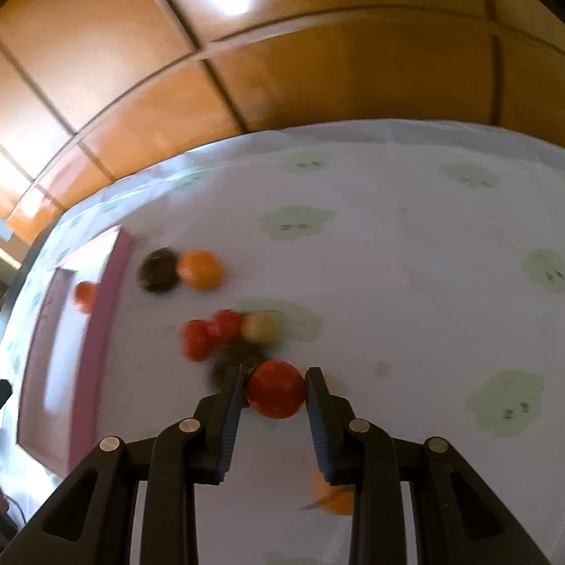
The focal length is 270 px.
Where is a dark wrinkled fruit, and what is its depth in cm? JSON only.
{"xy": [157, 271], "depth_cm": 22.9}
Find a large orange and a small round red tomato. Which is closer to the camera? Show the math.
Large orange: pixel (200, 269), depth ≈ 20.6 cm
Small round red tomato: pixel (275, 389), depth ≈ 11.0 cm
Depths: 11.0 < 20.6
Closer: small round red tomato
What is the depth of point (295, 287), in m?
0.20
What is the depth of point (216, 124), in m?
0.35
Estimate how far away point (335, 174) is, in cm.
24.0
